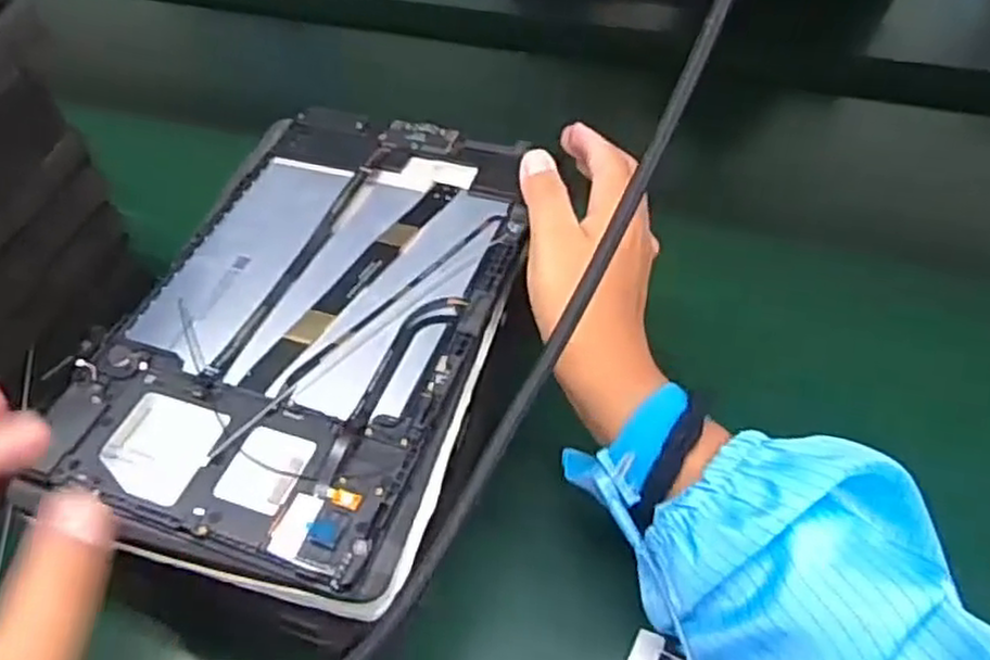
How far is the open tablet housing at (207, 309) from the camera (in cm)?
34.2
